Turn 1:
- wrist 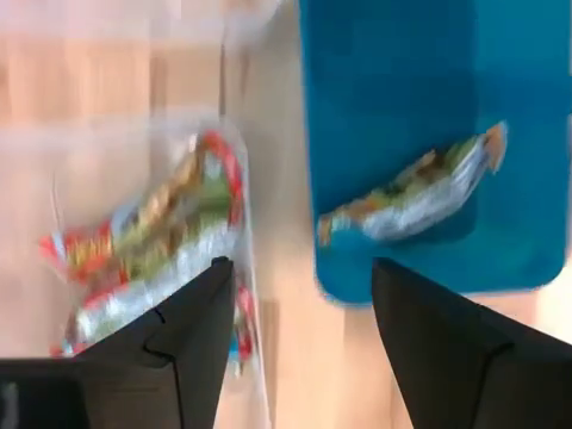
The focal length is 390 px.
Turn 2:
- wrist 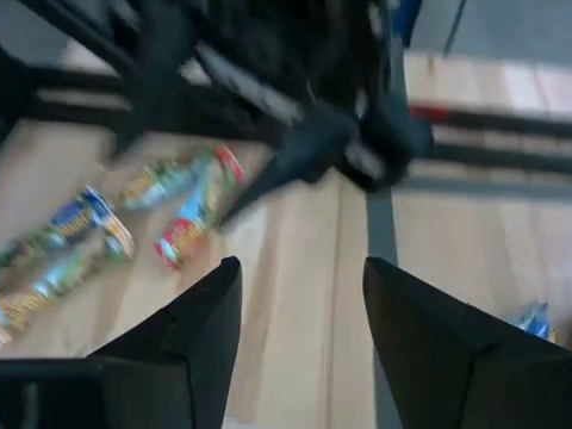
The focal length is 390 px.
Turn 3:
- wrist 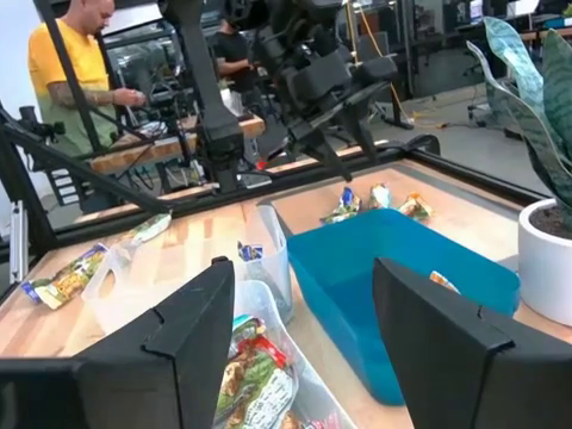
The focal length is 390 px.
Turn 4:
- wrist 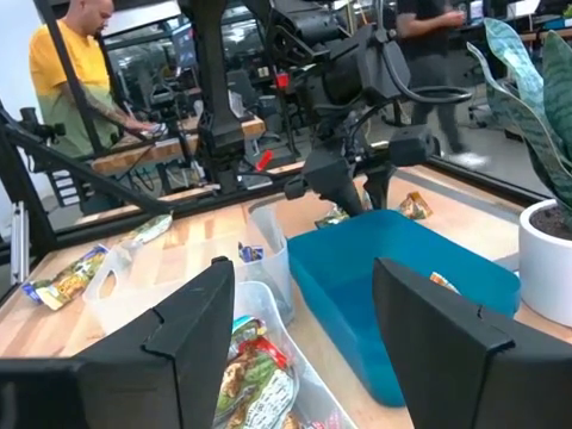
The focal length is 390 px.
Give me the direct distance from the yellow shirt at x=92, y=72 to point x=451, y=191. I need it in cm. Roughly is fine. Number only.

184

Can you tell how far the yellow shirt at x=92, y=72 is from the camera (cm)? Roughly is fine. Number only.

184

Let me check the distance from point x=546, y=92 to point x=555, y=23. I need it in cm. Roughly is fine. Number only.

388

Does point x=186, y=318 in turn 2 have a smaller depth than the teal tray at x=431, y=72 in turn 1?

yes

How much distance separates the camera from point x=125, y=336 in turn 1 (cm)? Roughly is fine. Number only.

6

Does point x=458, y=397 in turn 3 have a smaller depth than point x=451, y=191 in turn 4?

yes

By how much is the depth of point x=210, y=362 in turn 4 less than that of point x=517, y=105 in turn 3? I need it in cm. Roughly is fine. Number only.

20

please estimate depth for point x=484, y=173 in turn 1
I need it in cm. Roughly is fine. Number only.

25

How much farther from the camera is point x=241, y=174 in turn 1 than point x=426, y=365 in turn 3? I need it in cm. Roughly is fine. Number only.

14

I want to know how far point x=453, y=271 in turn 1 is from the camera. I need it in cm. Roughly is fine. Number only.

22

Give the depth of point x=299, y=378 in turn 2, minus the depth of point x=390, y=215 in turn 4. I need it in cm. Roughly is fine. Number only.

-11

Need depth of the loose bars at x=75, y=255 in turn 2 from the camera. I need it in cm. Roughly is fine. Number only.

33

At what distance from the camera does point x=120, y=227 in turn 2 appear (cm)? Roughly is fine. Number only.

35

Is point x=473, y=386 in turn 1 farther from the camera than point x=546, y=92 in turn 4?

no

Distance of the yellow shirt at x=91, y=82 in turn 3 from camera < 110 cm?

no

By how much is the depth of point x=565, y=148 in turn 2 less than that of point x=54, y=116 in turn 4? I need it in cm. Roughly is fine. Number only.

142

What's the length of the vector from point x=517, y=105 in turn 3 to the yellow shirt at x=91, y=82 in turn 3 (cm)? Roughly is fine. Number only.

199

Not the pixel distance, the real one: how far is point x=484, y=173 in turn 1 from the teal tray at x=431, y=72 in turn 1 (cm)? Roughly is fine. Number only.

7

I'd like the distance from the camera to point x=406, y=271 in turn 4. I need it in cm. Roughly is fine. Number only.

10

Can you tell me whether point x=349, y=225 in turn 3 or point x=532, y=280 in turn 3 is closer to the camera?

point x=532, y=280 in turn 3

